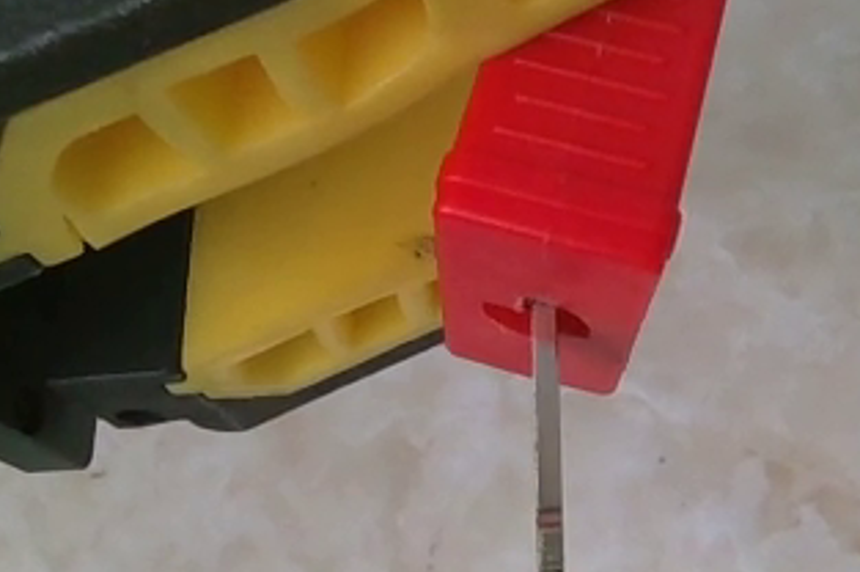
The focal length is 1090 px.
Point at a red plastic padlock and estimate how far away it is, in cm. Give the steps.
Position in the image: (581, 202)
Edges: (480, 74), (695, 130)
Size in the image = √((695 − 480)² + (130 − 74)²) = 222 px
Physical size ≈ 2.0 cm
Distance = focal length × physical size / size in the image = 1090 × 2.0 / 222 = 9.8 cm
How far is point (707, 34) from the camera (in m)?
0.097
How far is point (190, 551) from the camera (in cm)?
38.5
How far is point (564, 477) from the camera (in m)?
0.342
